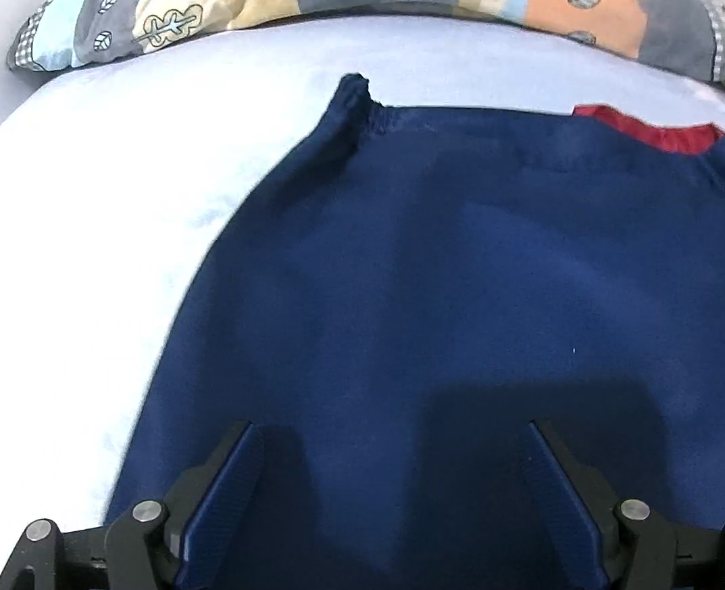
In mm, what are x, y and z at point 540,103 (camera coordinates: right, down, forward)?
(156, -174, 321)

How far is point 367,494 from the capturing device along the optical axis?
108 millimetres

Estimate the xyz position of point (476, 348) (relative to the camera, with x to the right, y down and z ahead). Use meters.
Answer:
(0.038, 0.018, 0.134)

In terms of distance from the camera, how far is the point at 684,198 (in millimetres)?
180

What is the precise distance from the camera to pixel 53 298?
0.719 feet

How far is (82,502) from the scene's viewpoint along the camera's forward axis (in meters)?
0.139

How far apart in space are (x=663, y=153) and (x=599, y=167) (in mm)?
68

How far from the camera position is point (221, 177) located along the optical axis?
27.3 cm

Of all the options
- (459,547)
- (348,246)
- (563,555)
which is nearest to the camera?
(563,555)

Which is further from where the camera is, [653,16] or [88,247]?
[653,16]

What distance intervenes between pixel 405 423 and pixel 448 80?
1.122 feet

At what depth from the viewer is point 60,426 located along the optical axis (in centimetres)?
16.4

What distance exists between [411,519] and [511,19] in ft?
1.953

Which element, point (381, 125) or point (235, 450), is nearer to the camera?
point (235, 450)

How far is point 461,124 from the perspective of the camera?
0.736 feet

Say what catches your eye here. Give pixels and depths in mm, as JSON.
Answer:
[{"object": "bed", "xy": [40, 251], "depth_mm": 252}, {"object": "navy garment", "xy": [480, 312], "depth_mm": 143}]

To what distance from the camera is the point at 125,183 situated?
28.8cm

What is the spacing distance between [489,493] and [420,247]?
96mm
